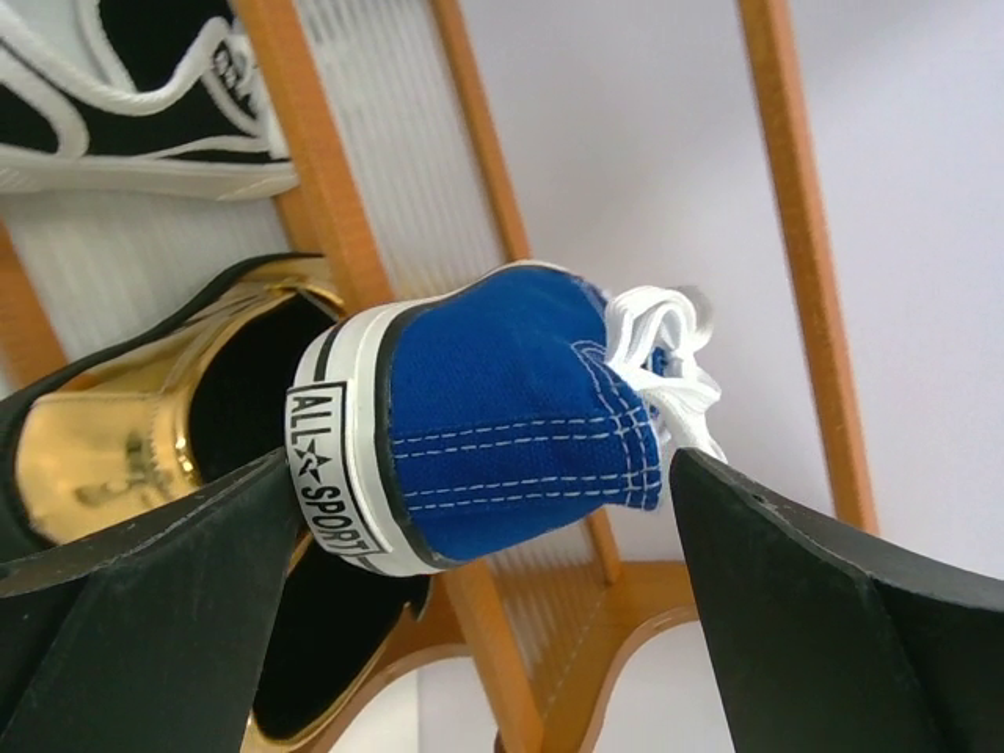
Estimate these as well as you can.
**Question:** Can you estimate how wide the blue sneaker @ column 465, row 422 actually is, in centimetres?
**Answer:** Approx. 6.3 centimetres.

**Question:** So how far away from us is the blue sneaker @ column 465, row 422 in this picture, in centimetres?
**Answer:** Approx. 13.3 centimetres.

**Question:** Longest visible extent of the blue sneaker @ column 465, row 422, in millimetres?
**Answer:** Approx. 98 millimetres.

